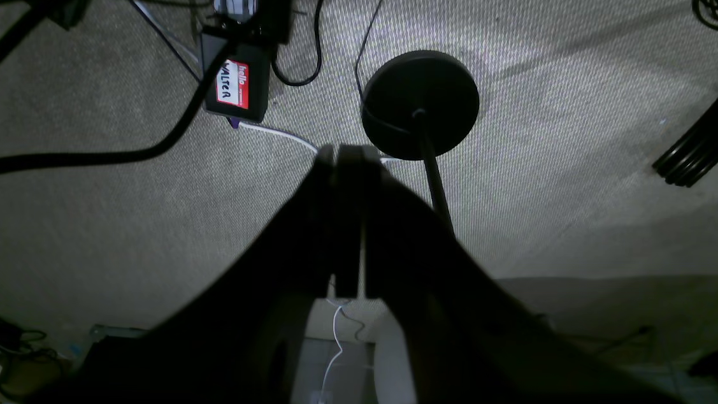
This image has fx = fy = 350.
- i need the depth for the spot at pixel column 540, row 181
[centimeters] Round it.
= 79
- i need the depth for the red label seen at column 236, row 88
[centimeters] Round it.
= 53
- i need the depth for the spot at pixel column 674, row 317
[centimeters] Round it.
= 129
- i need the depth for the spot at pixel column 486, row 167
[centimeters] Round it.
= 76
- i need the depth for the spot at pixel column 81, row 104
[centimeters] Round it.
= 64
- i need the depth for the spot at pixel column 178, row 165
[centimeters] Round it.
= 75
